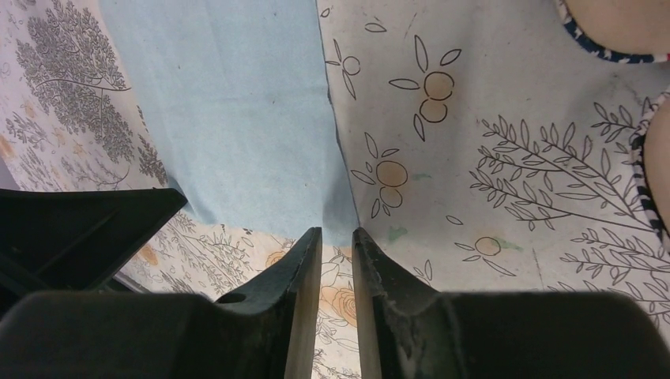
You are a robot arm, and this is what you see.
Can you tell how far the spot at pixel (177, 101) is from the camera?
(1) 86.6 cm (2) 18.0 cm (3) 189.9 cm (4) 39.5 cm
2
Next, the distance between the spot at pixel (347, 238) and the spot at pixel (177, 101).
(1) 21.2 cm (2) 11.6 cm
2
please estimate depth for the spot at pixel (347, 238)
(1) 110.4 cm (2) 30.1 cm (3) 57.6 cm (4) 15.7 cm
4
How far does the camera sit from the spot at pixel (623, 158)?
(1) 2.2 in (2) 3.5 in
2
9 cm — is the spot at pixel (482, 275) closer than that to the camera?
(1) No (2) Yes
1
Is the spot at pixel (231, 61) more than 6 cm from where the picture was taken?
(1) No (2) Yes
2
